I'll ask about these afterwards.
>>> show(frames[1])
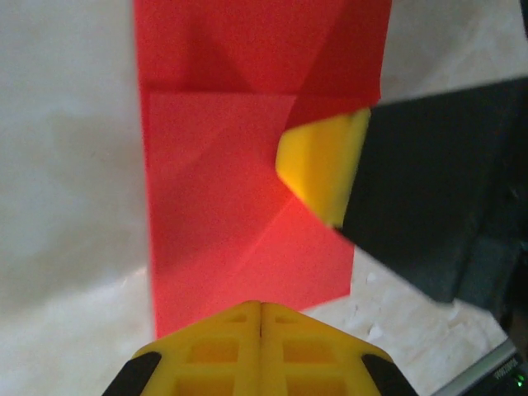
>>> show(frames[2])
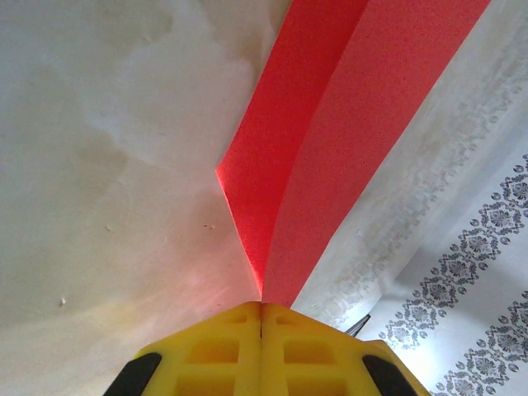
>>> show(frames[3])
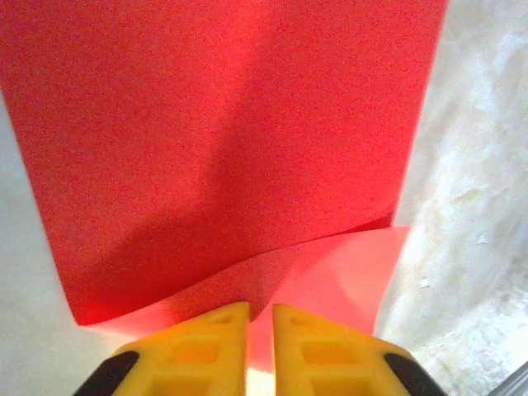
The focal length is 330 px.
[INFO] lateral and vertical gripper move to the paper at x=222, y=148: left by 0.009 m and up by 0.050 m
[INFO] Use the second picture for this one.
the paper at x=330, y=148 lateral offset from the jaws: right by 0.023 m
